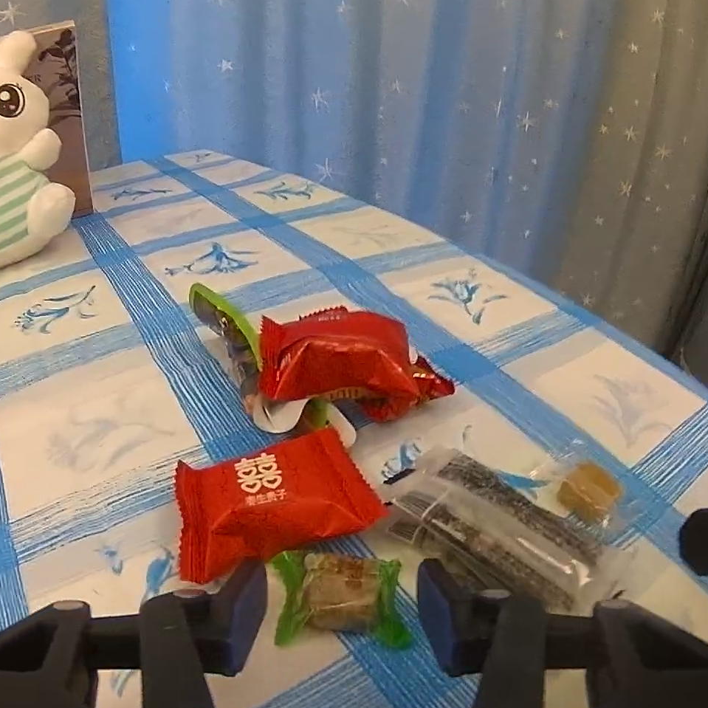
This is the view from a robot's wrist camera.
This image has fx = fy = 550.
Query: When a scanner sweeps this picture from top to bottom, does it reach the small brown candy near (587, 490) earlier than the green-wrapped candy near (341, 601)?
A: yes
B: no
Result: A
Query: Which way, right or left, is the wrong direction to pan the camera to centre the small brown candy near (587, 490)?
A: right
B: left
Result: B
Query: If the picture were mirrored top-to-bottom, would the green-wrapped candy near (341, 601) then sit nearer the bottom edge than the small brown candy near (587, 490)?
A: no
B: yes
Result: A
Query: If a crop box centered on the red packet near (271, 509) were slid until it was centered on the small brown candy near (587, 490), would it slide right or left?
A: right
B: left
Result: A
